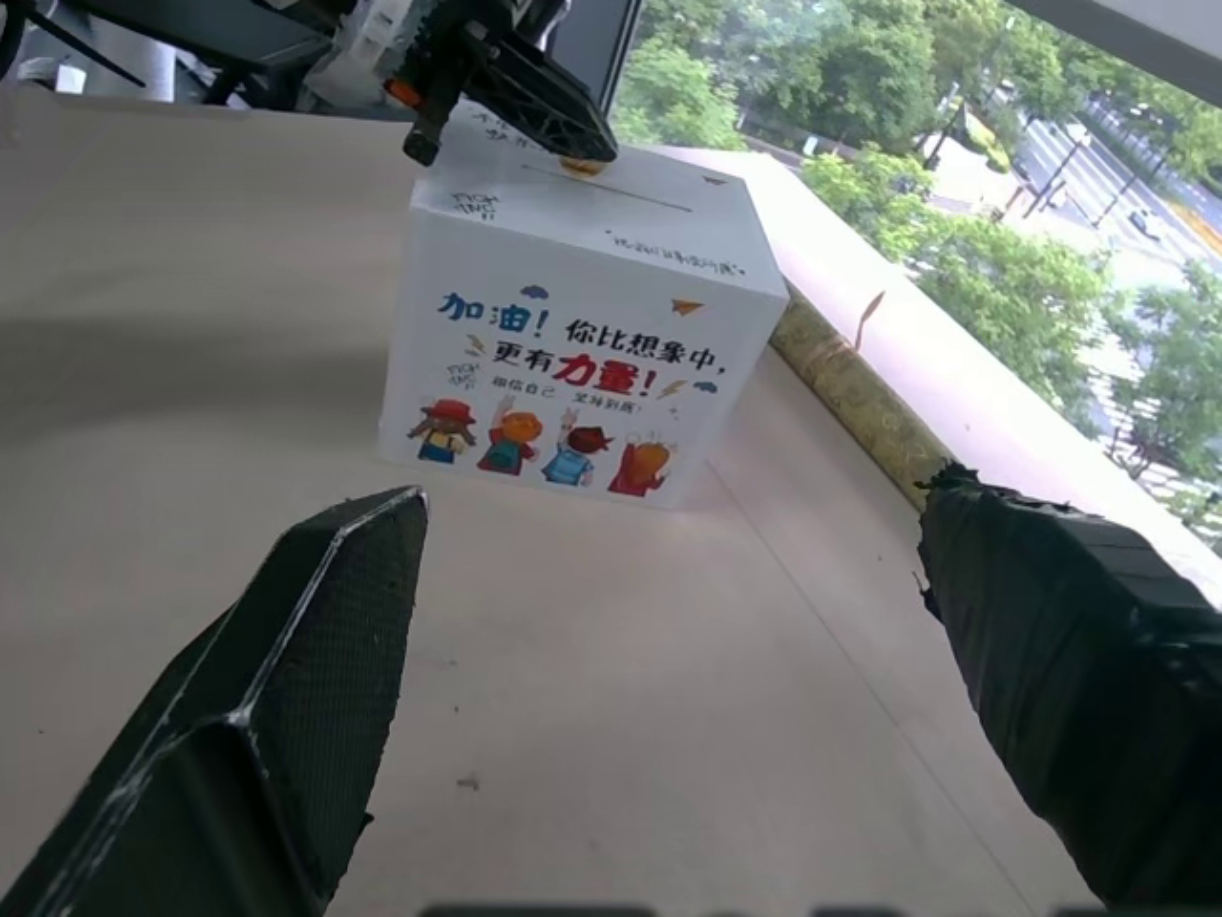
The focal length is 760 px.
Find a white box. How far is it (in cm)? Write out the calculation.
Pixel: (587, 319)
Edges: (403, 277), (763, 343)
Apparent size = sqrt((763 - 403)^2 + (343 - 277)^2) = 366 px
Actual size: about 17.1 cm
Distance = focal length * actual size / apparent size = 760 * 17.1 / 366 = 35.5 cm
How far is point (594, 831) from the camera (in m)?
0.279
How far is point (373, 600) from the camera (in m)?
0.083
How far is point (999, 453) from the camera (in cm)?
53.0
